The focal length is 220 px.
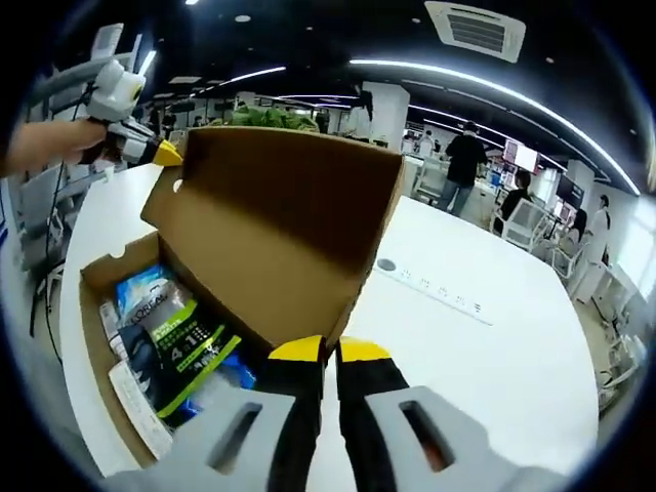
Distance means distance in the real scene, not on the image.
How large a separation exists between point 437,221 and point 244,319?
72.5 cm

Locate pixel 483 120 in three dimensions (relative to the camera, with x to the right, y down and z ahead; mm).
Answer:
(3979, -3149, 3827)

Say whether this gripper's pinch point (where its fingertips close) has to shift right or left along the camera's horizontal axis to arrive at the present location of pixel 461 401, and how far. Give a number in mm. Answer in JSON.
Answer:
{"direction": "right", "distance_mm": 156}

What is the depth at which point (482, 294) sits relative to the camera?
0.37 metres

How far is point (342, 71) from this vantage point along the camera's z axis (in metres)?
4.01

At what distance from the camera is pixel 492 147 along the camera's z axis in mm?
3994

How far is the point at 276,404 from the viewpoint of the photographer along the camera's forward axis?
51mm

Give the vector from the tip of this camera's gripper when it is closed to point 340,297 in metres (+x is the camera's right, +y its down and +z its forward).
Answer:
(-0.003, -0.015, 0.026)

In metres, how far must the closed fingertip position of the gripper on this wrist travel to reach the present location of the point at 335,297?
0.03

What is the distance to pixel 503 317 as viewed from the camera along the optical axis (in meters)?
0.31

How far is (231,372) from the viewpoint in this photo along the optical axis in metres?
0.14

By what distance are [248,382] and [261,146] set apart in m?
0.21

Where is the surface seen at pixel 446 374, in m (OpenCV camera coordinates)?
(0.156, 0.176, 0.216)

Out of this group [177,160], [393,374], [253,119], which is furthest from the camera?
[253,119]

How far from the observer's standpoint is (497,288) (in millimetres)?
395

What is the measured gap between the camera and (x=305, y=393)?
0.06 meters

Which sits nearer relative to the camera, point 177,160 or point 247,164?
point 247,164

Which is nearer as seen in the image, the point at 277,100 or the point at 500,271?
the point at 500,271

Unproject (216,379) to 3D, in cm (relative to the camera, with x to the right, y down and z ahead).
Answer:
(-9.4, 11.6, 13.6)

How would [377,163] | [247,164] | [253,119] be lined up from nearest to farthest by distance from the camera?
[377,163]
[247,164]
[253,119]

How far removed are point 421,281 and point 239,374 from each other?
0.36 meters

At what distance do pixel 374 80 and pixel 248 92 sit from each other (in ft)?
12.31

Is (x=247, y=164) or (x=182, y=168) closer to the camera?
(x=247, y=164)

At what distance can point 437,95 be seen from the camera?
3957mm

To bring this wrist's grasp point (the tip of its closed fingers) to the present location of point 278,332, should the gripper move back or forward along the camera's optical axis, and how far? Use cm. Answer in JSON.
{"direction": "forward", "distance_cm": 2.7}

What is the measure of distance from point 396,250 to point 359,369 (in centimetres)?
43.3

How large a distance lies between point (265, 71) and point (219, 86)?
171.7cm
